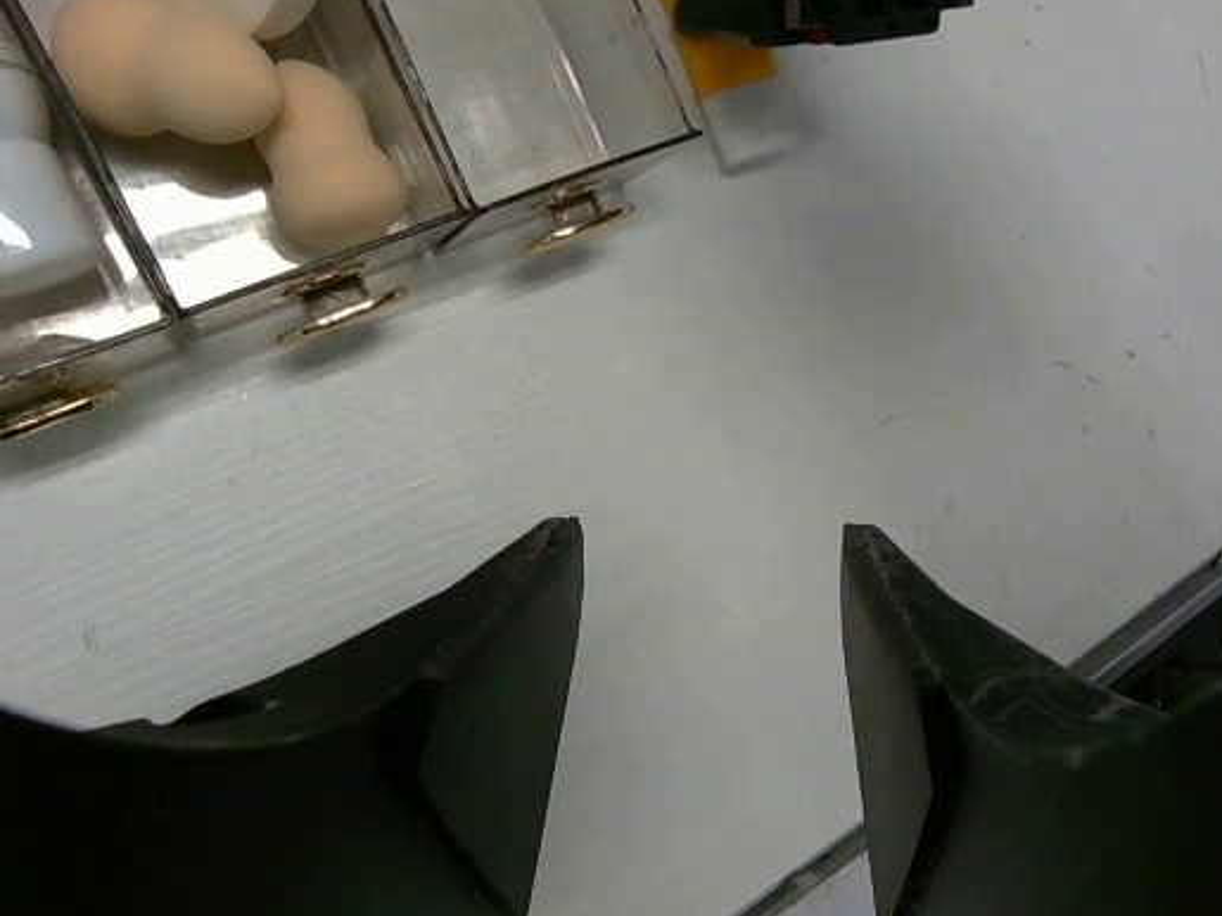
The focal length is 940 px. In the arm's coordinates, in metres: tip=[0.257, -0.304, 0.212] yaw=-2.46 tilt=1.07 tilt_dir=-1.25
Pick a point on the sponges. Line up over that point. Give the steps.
Sponges: at (174, 60)
Where the gripper would land: (423, 526)
Gap right in the image ≈ -0.079 m
Gap up in the image ≈ 0.122 m
Image right, in the arm's axes = (cos(yaw), sin(yaw)) = (cos(-2.46), sin(-2.46)) = (-0.777, -0.630)
Image up, in the arm's axes = (-sin(yaw), cos(yaw)) = (0.630, -0.777)
Move = gap right × image right + gap up × image up = -0.079 × (-0.777, -0.630) + 0.122 × (0.630, -0.777) = (0.138, -0.045) m
New position = tip + move = (0.257, -0.304) + (0.138, -0.045) = (0.395, -0.349) m
Length of the move = √(0.138² + (-0.045)²) = 0.145 m
Lined up before moving (within 0.02 m)? 0.145 ≥ 0.02, so no
